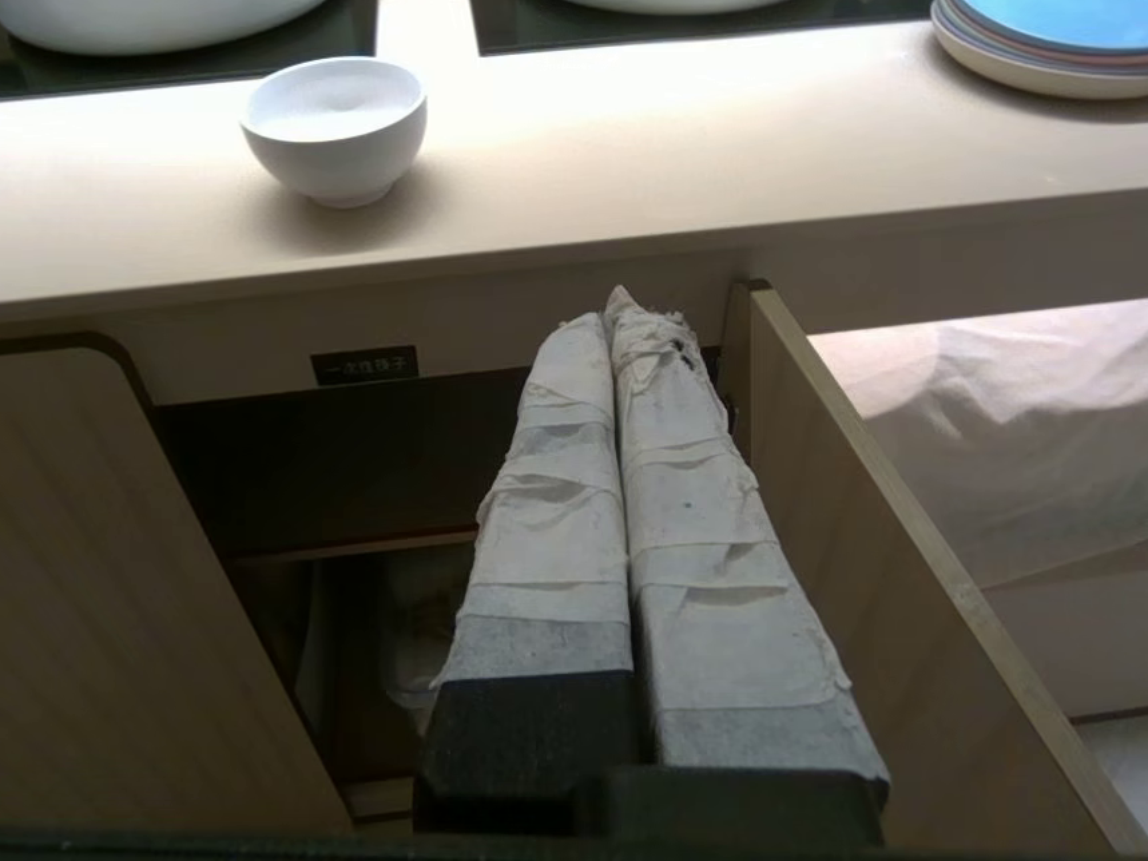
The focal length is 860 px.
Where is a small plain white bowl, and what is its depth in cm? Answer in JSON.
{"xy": [337, 114], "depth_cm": 57.4}
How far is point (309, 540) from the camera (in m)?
0.90
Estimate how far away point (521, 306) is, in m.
0.55
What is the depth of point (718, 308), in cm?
57.2
